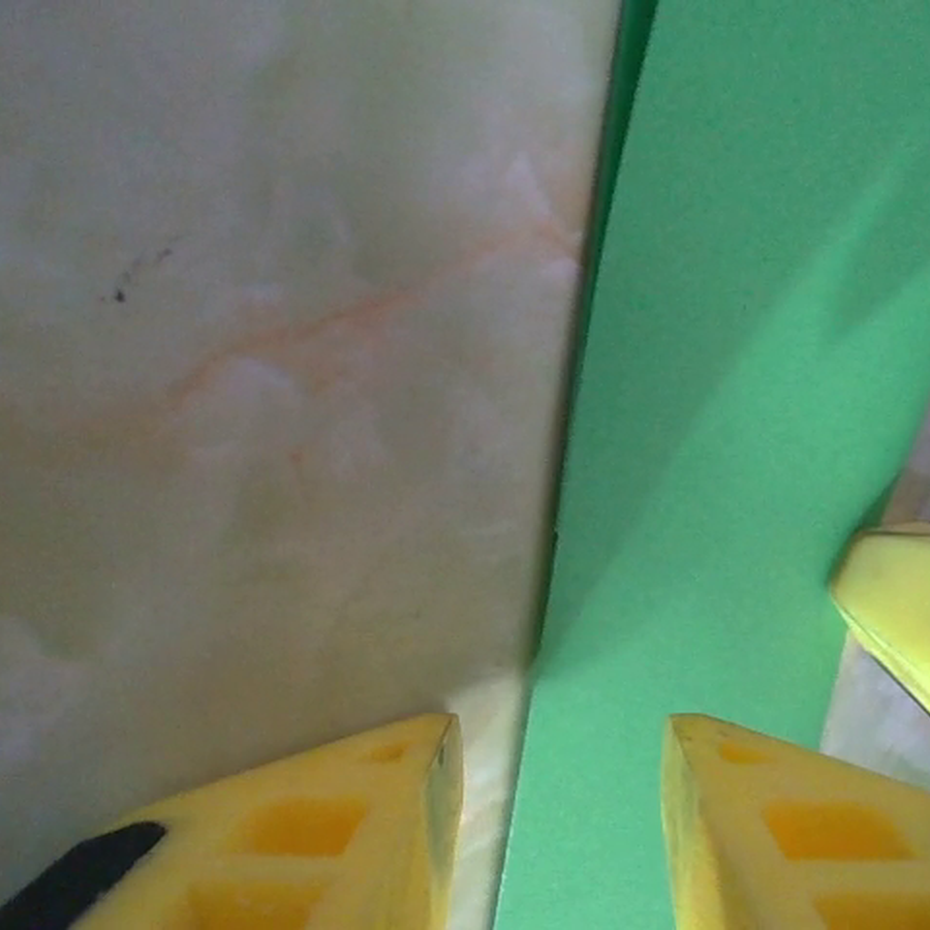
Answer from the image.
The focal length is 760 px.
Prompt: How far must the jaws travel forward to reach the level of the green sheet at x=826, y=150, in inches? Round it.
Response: It's 2 inches.

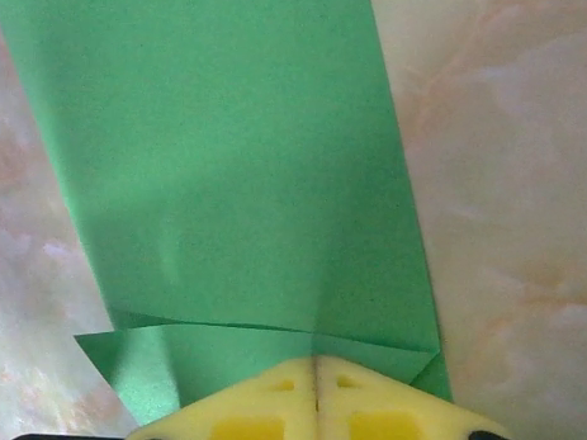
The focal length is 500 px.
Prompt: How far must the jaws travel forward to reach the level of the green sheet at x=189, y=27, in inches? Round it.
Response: It's 1 inch.

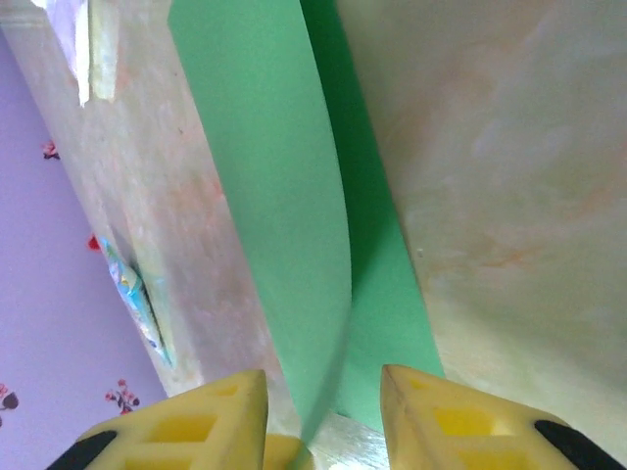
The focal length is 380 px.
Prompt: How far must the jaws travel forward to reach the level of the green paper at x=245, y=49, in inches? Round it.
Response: It's 3 inches.

